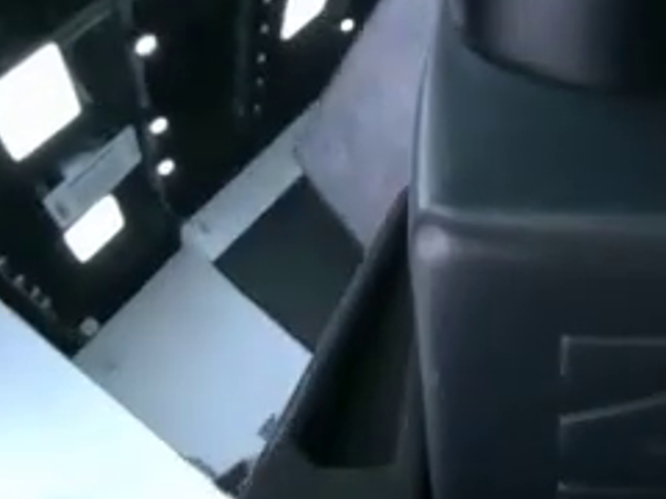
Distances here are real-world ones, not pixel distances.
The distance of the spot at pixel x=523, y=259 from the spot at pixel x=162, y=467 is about 3.727 m.
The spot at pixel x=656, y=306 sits 0.057 m from the camera.
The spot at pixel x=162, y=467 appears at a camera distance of 3.641 m.
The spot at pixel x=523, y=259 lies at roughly 0.057 m from the camera.
